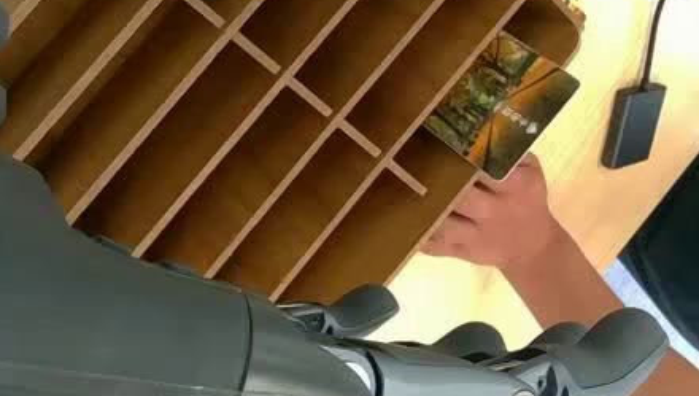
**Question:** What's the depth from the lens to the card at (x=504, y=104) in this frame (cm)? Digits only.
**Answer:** 28.9

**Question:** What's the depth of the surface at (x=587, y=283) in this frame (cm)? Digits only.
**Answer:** 49.9

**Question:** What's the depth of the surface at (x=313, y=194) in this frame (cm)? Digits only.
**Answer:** 29.8

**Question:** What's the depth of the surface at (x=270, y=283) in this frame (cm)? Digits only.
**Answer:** 29.2

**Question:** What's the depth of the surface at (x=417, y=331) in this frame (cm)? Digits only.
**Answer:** 54.7

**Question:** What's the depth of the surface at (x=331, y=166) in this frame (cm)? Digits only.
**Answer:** 29.8

